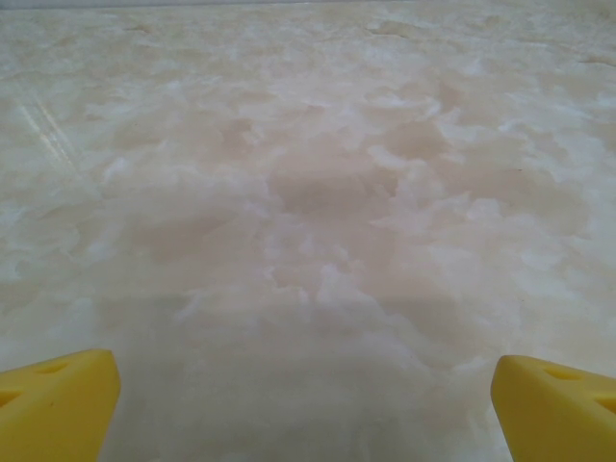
<question>What depth does the camera see the spot at pixel (594, 204) at? I need it in cm. Digits only.</question>
<answer>19.8</answer>
<question>camera to the spot at pixel (452, 36) longer than camera to the spot at pixel (166, 387)? Write 1 for yes and 0 for no.</question>
<answer>1</answer>
<question>How far away from the viewer does the spot at pixel (231, 195) sit? I need it in cm. Digits only.</question>
<answer>20.4</answer>
<question>Is the spot at pixel (377, 77) farther from the camera than the spot at pixel (249, 22)? Write 1 for yes and 0 for no.</question>
<answer>0</answer>
<question>Tell me the distance from the camera to the spot at pixel (451, 189). I need it in cm. Digits only.</question>
<answer>20.5</answer>
<question>The spot at pixel (594, 204) to the spot at pixel (451, 189), how far? I need it in cm. Digits only.</question>
<answer>7.4</answer>
